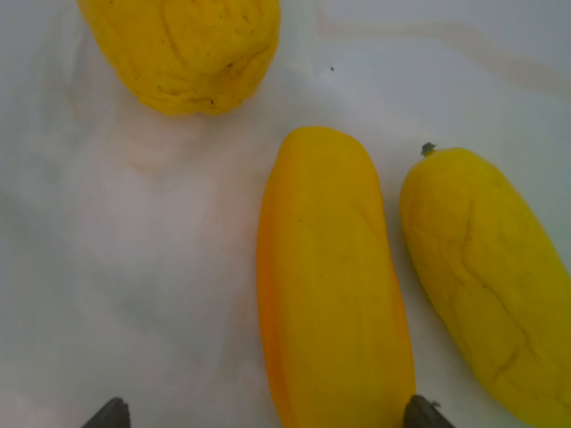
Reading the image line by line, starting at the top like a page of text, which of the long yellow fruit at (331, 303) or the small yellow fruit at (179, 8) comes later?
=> the long yellow fruit
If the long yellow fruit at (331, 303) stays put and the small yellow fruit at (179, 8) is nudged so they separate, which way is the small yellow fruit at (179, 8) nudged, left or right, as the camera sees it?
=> left
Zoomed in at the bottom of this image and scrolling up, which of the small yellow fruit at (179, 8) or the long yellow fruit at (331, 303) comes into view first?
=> the long yellow fruit
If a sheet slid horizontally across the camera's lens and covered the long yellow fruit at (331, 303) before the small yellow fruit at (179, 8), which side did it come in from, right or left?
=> right
